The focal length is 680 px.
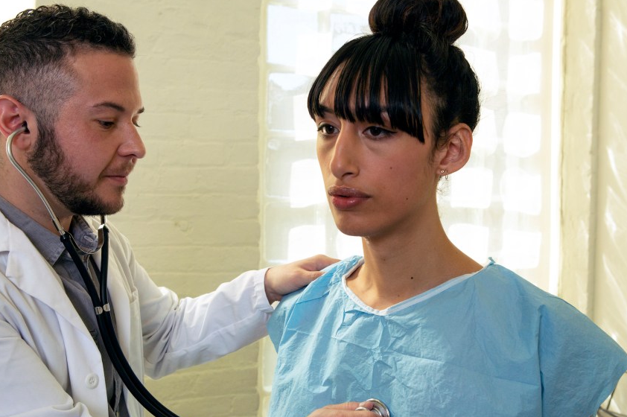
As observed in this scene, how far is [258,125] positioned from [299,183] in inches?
11.5

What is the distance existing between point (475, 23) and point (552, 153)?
0.65 metres

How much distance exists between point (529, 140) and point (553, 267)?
1.81ft

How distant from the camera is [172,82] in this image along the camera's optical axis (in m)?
2.13

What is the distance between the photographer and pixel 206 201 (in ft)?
7.12

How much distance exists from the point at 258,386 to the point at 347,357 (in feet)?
4.07

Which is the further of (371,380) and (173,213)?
(173,213)

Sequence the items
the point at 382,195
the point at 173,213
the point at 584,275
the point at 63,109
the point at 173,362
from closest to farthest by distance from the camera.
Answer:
the point at 382,195, the point at 63,109, the point at 173,362, the point at 173,213, the point at 584,275

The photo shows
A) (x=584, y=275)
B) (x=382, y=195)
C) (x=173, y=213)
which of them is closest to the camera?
(x=382, y=195)

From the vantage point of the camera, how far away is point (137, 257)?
210 centimetres

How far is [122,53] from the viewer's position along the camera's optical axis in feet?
4.41

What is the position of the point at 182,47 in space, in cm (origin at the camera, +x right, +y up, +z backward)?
(-40, 50, -213)

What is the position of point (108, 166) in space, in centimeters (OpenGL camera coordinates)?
(-39, 8, -132)

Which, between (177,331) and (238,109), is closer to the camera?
(177,331)

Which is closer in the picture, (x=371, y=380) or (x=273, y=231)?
(x=371, y=380)

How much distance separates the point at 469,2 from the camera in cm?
268

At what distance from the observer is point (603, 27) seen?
2639 mm

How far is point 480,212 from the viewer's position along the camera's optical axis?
2.73 metres

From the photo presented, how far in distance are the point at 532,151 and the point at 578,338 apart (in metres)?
1.96

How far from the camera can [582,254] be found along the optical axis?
268 cm

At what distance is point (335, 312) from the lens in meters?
1.21

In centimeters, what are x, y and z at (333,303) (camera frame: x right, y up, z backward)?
(4, -17, -123)

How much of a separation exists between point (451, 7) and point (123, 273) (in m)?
0.92
